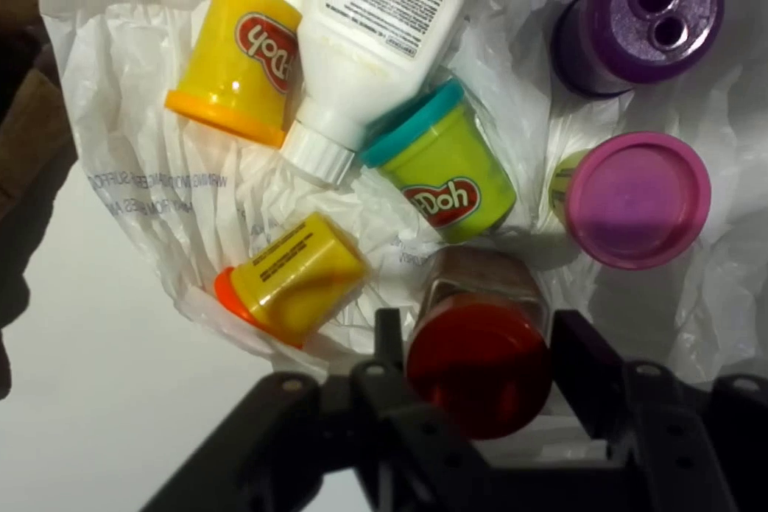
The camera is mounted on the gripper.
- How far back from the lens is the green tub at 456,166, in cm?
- Depth: 21.5 cm.
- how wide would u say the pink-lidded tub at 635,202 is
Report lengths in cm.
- 5.3 cm or so.
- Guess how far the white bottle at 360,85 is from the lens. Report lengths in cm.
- I'd estimate 21.8 cm.
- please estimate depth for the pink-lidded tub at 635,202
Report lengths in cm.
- 20.4 cm, roughly.
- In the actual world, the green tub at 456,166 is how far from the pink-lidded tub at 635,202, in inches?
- Approximately 2.7 in.
